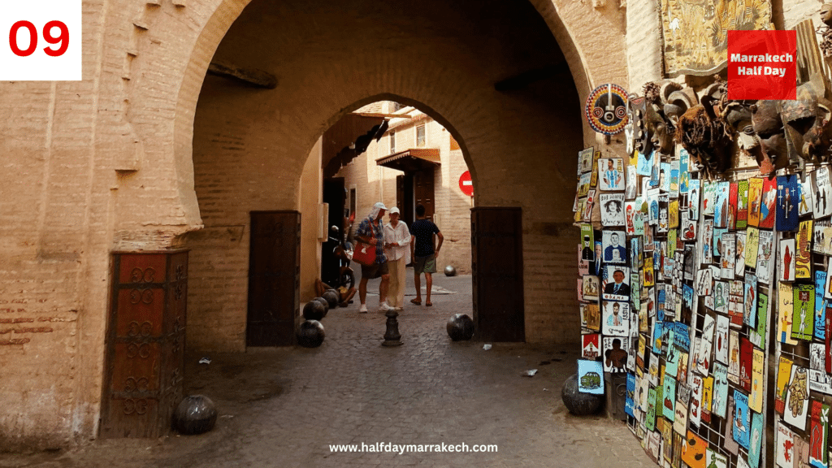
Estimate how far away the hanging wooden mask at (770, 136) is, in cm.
260.2
